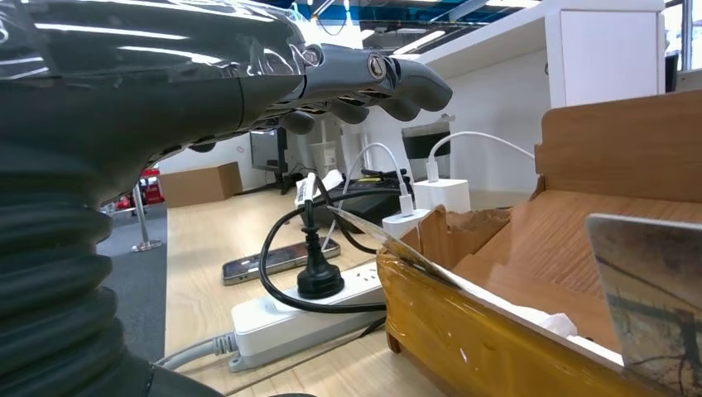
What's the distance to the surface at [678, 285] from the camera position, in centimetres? 7
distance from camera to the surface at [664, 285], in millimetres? 73
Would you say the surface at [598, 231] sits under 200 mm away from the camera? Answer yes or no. yes
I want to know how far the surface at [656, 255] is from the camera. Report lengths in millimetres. 71
